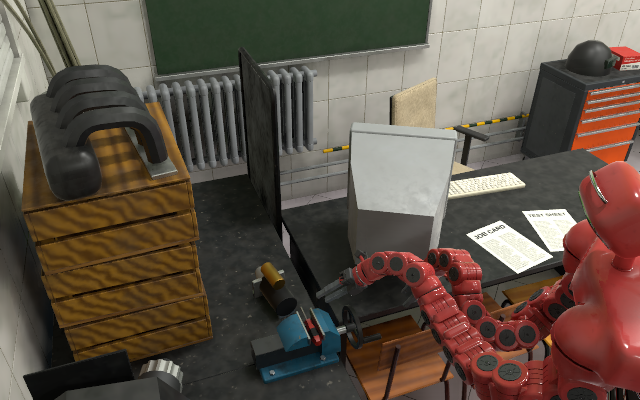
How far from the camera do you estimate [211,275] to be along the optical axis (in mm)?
1995

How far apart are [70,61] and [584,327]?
2.372m

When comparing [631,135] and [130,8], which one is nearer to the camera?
[130,8]

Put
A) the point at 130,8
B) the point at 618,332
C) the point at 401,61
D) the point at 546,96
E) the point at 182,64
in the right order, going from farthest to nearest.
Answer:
the point at 546,96 → the point at 401,61 → the point at 182,64 → the point at 130,8 → the point at 618,332

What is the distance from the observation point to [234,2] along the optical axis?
10.044 ft

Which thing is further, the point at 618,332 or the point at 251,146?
the point at 251,146

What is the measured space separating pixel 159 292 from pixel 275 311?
407 mm

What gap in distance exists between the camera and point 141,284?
1.526 m

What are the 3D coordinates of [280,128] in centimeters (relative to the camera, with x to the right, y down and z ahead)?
(-24.9, -45.0, 341.1)

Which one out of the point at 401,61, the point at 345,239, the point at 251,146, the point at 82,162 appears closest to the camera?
the point at 82,162

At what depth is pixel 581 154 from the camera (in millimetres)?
2989

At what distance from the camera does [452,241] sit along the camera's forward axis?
7.677ft

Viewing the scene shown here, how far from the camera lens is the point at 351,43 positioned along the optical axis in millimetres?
3451

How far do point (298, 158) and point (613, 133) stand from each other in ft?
7.482

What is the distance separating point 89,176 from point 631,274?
1238 mm

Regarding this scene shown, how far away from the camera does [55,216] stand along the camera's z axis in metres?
1.322

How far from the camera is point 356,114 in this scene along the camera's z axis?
148.74 inches

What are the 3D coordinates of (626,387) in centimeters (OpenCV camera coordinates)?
(57.5, 35.2, 101.6)

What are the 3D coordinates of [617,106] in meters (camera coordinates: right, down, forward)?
(2.053, -0.645, 3.739)

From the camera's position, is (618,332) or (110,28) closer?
(618,332)

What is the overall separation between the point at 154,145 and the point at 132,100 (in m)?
0.142

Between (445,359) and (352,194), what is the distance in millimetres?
1246

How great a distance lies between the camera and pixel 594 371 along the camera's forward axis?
1054 millimetres
